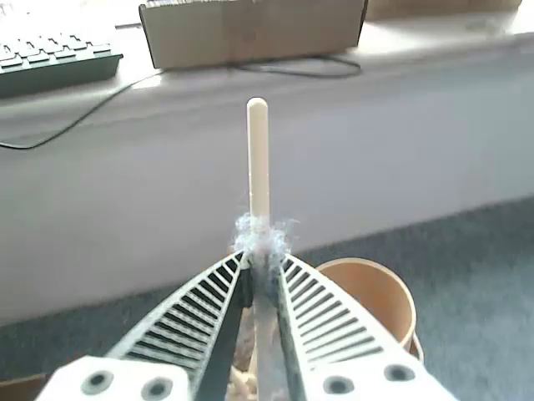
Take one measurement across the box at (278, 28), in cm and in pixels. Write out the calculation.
True span ~ 17.9 cm
Opposite edges: (146, 38), (361, 23)
Span in the image = sqrt((361 - 146)**2 + (38 - 23)**2) = 216 px
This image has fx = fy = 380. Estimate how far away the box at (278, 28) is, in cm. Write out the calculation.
Depth = focal length * true span / span in the image = 380 * 17.9 / 216 = 31.5 cm
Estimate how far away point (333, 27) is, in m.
0.32
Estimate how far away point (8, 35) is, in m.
0.33
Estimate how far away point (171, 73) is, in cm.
31.7
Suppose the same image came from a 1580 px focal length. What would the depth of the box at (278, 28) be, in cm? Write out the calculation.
Depth = focal length * true span / span in the image = 1580 * 17.9 / 216 = 130.9 cm
